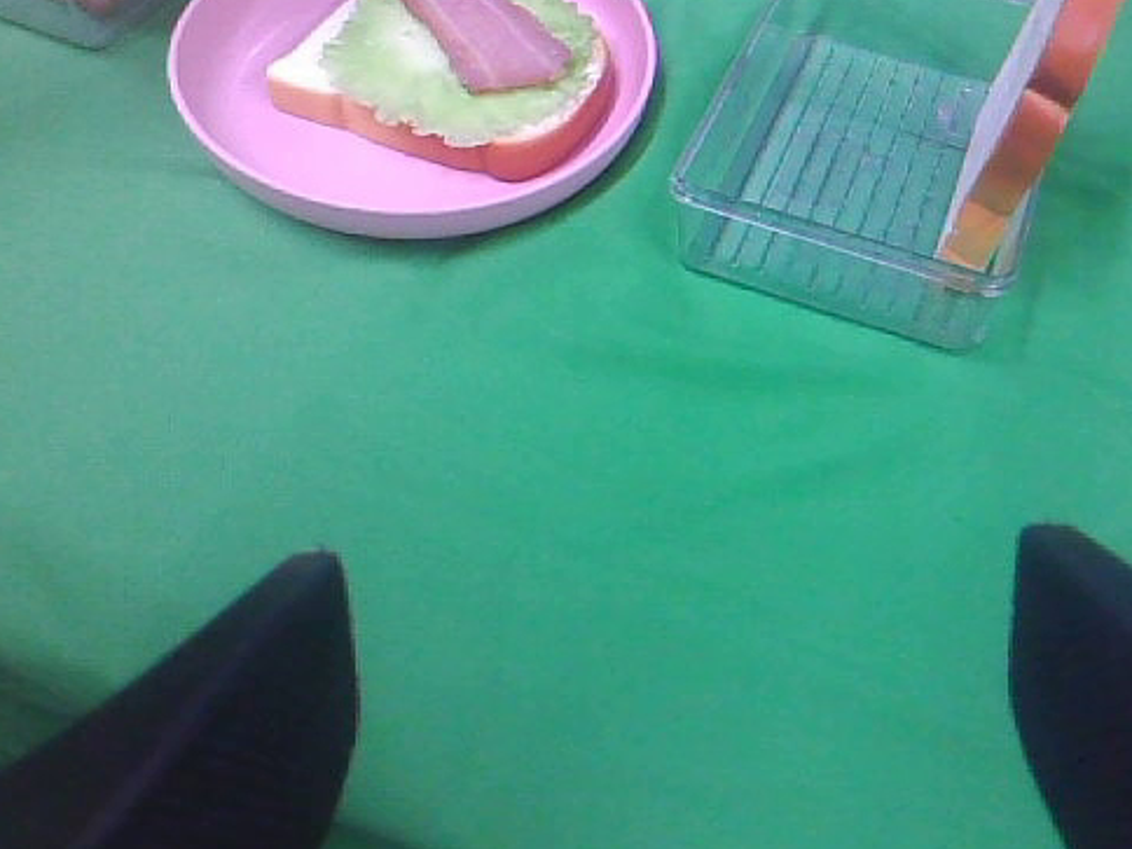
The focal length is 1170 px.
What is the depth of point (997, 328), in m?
0.46
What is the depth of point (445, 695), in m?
0.35
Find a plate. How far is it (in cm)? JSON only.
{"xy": [326, 176], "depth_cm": 48.9}
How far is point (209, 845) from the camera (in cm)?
8.5
